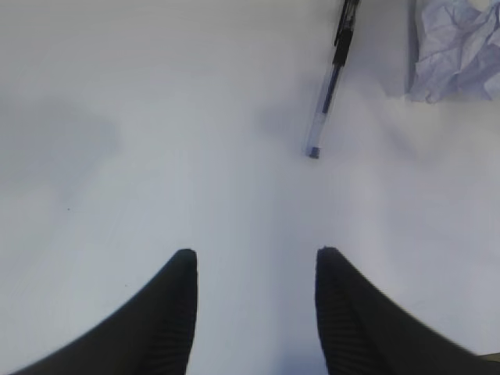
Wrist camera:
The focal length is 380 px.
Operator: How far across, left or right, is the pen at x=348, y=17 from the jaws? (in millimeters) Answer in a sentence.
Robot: Laterally, the pen at x=348, y=17 lies away from the gripper tips by 79 millimeters to the right.
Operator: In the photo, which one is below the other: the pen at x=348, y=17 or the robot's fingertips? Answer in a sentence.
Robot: The robot's fingertips appear below the pen at x=348, y=17 in the photo.
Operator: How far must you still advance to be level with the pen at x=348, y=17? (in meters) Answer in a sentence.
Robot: For the fingertips to be even with the pen at x=348, y=17, the arm must advance 0.26 meters.
